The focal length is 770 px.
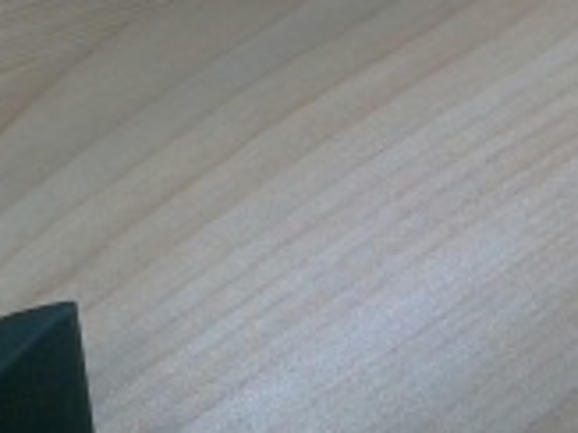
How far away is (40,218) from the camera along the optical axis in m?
0.144

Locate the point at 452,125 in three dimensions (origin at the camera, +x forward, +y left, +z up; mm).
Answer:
(151, -32, 18)

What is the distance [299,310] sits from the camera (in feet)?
0.410

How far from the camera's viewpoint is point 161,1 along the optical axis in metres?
0.186

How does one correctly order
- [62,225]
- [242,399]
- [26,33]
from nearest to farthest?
[242,399] < [62,225] < [26,33]

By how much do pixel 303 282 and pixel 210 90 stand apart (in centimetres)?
5.4

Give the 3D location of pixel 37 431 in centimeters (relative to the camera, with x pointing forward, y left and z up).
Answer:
(8.0, 2.5, -2.2)

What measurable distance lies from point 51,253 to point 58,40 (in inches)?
2.43

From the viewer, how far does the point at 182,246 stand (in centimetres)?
13.6

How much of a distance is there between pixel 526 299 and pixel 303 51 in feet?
0.252

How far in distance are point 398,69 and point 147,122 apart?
53mm

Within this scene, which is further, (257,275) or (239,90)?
(239,90)

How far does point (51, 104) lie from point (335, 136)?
0.058 metres

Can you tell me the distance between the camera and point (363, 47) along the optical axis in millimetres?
169

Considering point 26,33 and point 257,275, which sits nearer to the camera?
point 257,275

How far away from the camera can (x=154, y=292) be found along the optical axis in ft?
0.428

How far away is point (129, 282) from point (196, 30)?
6.9 centimetres

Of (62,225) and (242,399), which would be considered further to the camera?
(62,225)

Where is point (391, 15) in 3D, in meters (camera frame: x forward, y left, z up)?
(0.176, -0.024, 0.045)

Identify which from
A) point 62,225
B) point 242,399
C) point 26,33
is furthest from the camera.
point 26,33

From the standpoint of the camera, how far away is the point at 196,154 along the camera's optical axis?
0.151 m

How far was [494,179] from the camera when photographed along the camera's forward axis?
140mm

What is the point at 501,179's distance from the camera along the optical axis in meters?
0.140
